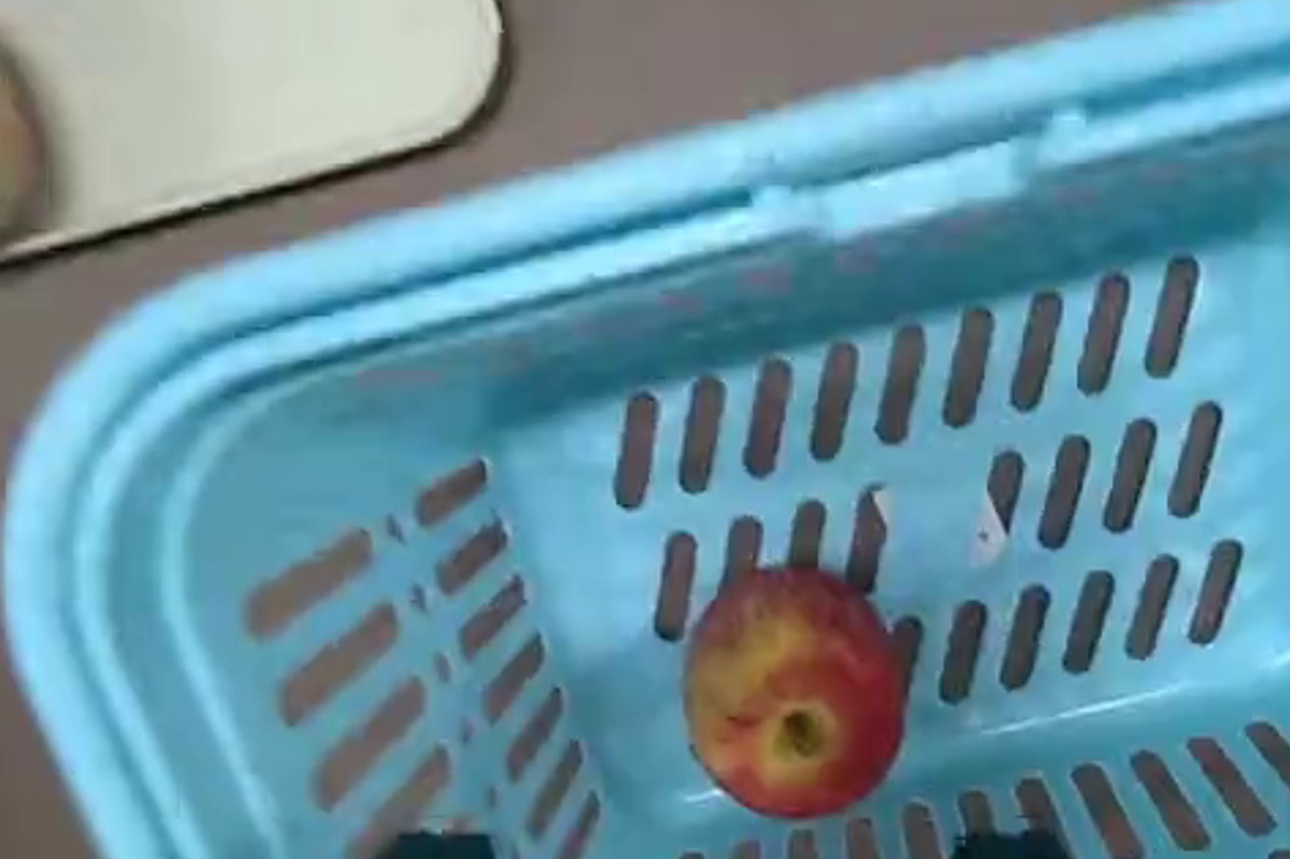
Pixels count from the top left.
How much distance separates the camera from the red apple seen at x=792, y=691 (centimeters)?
29.7 centimeters.

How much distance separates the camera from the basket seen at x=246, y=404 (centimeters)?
17.3 centimeters.

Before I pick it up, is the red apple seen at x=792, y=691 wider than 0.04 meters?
Yes.

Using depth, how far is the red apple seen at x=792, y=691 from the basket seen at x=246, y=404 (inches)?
6.6 inches.

